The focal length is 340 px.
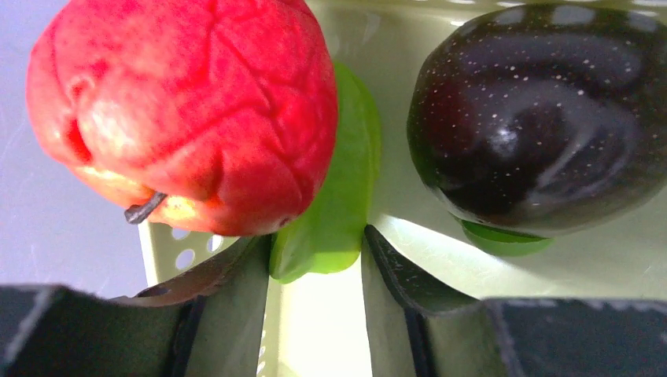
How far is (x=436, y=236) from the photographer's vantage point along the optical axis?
0.514 ft

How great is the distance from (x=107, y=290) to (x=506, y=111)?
26.0 cm

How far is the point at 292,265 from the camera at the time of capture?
0.13m

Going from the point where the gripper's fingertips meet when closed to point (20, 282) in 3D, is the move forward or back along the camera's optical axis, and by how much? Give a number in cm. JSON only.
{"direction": "forward", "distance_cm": 3.0}

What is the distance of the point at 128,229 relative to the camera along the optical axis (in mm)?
223

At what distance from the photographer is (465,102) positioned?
0.292 ft

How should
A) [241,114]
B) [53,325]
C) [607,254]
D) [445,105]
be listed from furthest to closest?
[607,254]
[445,105]
[241,114]
[53,325]

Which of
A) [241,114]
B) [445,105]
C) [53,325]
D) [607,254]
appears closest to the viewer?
[53,325]

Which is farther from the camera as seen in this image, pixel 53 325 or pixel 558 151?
pixel 558 151

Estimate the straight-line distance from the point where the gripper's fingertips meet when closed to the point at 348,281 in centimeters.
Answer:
5.7

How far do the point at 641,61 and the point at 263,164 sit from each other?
0.09 metres

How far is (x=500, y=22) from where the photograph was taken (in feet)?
0.29

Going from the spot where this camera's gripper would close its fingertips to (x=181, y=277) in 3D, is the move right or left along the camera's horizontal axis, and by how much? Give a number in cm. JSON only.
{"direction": "left", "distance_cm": 3.2}

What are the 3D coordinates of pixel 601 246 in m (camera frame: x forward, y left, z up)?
(0.125, -0.100, -0.021)

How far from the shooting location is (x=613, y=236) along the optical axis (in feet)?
0.40

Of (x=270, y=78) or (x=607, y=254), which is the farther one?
(x=607, y=254)

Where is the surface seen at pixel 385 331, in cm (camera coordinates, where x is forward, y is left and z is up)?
(8.5, -1.3, -3.5)

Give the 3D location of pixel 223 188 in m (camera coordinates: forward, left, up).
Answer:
(0.075, 0.024, 0.001)

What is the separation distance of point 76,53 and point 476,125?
3.58 inches

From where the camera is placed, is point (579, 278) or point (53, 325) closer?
point (53, 325)

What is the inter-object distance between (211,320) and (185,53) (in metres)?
0.06

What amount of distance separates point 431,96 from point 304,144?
1.62 inches

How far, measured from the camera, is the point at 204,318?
2.59 inches

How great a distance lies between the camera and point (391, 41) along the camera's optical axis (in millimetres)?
134

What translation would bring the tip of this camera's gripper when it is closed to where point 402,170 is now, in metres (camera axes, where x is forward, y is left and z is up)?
(0.002, -0.037, 0.026)

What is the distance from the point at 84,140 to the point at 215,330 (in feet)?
0.16

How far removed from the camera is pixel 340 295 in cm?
19.9
